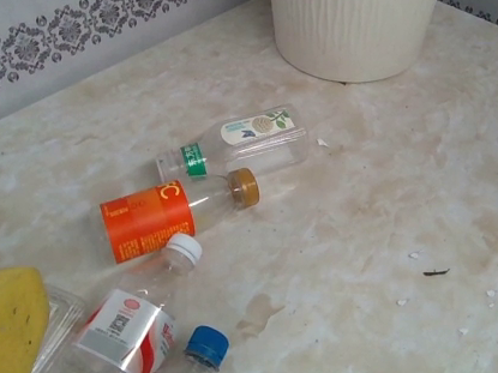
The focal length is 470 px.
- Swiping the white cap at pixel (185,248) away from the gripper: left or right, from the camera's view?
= left
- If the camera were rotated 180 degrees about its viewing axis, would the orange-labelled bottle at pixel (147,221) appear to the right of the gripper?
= yes
